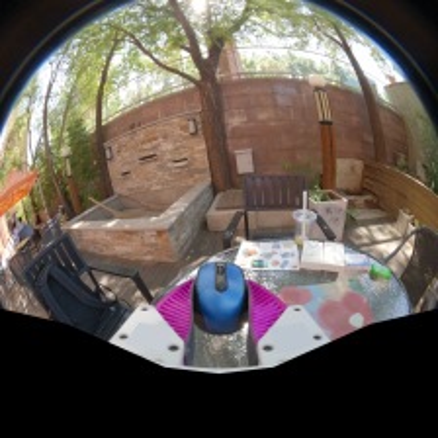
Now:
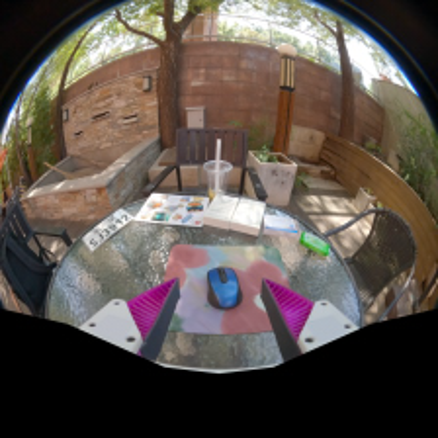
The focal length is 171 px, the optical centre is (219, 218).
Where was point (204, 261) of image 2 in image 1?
[309, 298]
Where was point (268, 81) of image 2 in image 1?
[305, 116]
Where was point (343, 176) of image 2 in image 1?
[384, 202]
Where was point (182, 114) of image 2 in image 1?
[231, 157]
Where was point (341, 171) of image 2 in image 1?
[382, 196]
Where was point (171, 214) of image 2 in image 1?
[268, 260]
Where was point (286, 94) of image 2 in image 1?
[326, 129]
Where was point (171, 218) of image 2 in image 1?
[269, 264]
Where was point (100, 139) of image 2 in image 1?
[150, 181]
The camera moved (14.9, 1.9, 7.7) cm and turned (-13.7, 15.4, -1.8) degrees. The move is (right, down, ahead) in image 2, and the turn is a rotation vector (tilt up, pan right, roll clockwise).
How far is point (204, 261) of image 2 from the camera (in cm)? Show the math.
Match in image 1: (309, 298)
Lens distortion: too large to triangulate
Depth ≈ 36.7 cm
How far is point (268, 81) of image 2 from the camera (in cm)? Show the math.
Match in image 1: (305, 116)
Lens distortion: too large to triangulate
Depth ≈ 226.6 cm
